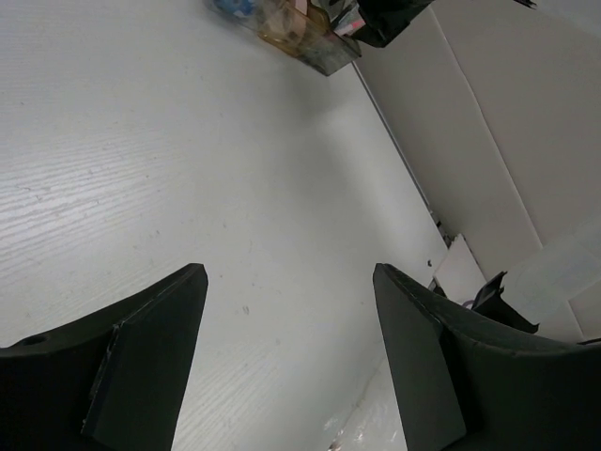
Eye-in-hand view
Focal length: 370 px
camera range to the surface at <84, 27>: 12.5 inches.
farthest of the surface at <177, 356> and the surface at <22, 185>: The surface at <22, 185>.
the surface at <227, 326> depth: 12.7 inches.
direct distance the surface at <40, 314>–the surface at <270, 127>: 12.3 inches.
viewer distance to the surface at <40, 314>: 9.1 inches.
